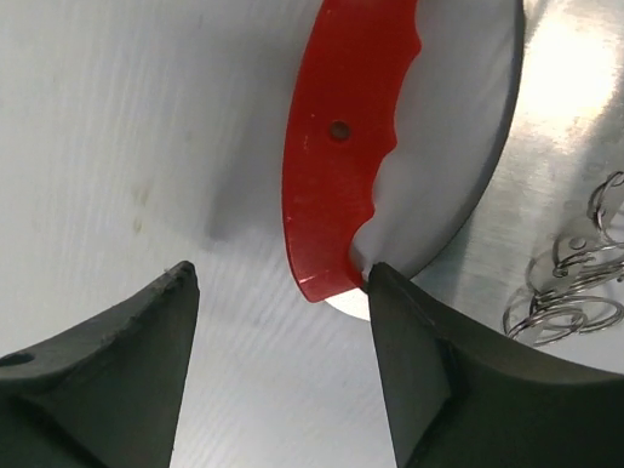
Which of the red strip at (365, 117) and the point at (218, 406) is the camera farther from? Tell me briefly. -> The point at (218, 406) is more distant.
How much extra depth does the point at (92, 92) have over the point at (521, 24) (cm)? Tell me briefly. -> 2.5 centimetres more distance.
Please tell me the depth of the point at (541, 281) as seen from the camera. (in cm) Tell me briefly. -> Looks like 14.5 centimetres.
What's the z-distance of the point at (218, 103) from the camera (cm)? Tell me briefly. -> Maybe 13.1 centimetres.
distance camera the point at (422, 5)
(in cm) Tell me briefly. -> 11.1 centimetres or so.
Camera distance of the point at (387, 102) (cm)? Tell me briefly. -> Approximately 11.8 centimetres.
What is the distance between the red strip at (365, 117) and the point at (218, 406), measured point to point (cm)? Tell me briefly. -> They're about 14.2 centimetres apart.
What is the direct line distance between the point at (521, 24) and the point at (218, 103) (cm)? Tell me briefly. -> 7.9 centimetres
